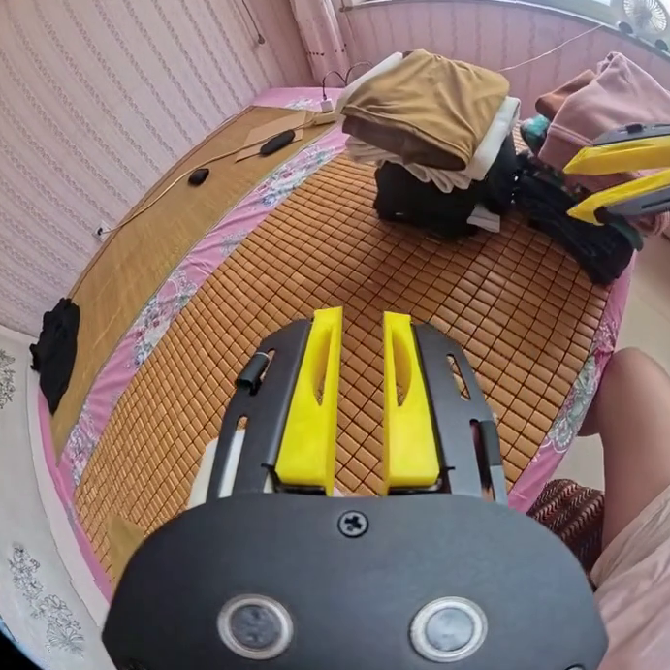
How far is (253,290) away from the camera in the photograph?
0.724 metres

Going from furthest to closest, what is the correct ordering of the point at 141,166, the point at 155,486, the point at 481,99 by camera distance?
the point at 141,166, the point at 155,486, the point at 481,99

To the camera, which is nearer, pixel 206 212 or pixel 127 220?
pixel 206 212

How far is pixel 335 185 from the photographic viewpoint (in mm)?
784

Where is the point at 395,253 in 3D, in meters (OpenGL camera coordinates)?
(0.143, 0.195, -0.624)

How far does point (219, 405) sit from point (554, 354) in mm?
742

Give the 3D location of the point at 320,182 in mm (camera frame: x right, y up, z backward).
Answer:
(-58, 500, -816)

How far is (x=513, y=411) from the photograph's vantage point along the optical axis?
16.68 inches

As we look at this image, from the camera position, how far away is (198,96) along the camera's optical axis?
1190 millimetres

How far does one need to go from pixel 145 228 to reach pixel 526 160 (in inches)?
62.61

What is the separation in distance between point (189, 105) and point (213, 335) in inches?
63.91

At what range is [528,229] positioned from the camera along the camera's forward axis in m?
0.523

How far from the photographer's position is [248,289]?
73.1 centimetres

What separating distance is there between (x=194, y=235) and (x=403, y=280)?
829 millimetres

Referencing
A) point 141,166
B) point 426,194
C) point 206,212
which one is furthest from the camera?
point 141,166

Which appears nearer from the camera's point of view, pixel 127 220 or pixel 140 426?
pixel 140 426

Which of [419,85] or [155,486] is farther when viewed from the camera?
[155,486]

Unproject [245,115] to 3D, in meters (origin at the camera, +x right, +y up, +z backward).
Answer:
(-0.617, 1.373, -1.347)

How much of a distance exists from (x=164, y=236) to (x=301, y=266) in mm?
787

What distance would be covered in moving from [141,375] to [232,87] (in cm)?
183.3

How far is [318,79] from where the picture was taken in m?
1.477

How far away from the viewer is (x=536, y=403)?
0.410 meters

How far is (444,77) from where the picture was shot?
0.298 meters
